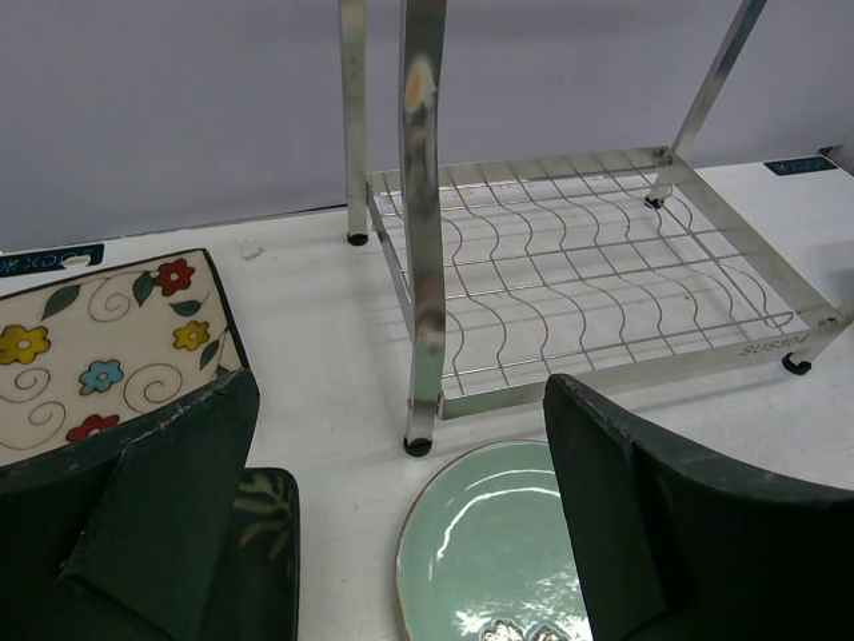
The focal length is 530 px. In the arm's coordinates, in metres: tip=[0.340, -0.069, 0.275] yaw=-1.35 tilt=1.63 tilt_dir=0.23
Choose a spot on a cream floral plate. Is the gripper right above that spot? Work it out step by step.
Cream floral plate: pixel (104, 346)
Spot straight below the gripper: (382, 623)
Gap right in the picture ≈ -0.259 m
Gap up in the picture ≈ 0.210 m
Picture right, in the arm's axes = (cos(yaw), sin(yaw)) = (cos(-1.35), sin(-1.35)) = (0.219, -0.976)
Picture up, in the arm's axes = (-sin(yaw), cos(yaw)) = (0.976, 0.219)
Move = gap right * picture right + gap up * picture up = -0.259 * (0.219, -0.976) + 0.210 * (0.976, 0.219) = (0.148, 0.299) m
Target = tip + move = (0.340, -0.069) + (0.148, 0.299) = (0.488, 0.230) m
Length of the move = sqrt(0.148^2 + 0.299^2) = 0.334 m
Lined up (within 0.02 m)? 0.334 >= 0.02, so no
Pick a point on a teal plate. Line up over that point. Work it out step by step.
Teal plate: pixel (487, 573)
Spot straight below the gripper: (382, 623)
Gap right in the picture ≈ 0.072 m
Gap up in the picture ≈ 0.032 m
Picture right, in the arm's axes = (cos(yaw), sin(yaw)) = (cos(-1.35), sin(-1.35)) = (0.219, -0.976)
Picture up, in the arm's axes = (-sin(yaw), cos(yaw)) = (0.976, 0.219)
Move = gap right * picture right + gap up * picture up = 0.072 * (0.219, -0.976) + 0.032 * (0.976, 0.219) = (0.047, -0.063) m
Target = tip + move = (0.340, -0.069) + (0.047, -0.063) = (0.387, -0.132) m
Length of the move = sqrt(0.047^2 + (-0.063)^2) = 0.079 m
Already lined up (within 0.02 m)? 0.079 >= 0.02, so no
